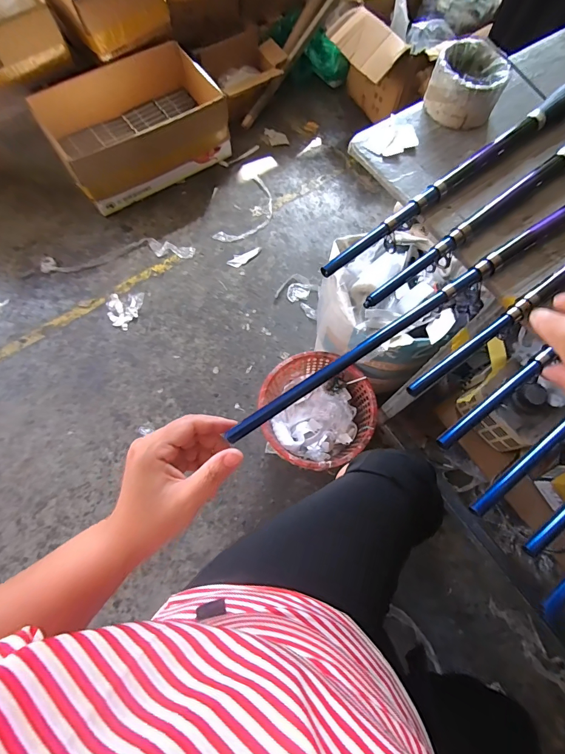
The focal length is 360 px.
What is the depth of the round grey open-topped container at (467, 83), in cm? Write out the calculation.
Edges: (487, 40), (444, 127)
Real size ≈ 11.4 cm
Apparent size = √((487 - 444)² + (127 - 40)²) = 97 px
Depth = focal length · real size / apparent size = 360 · 11.4 / 97 = 42.3 cm
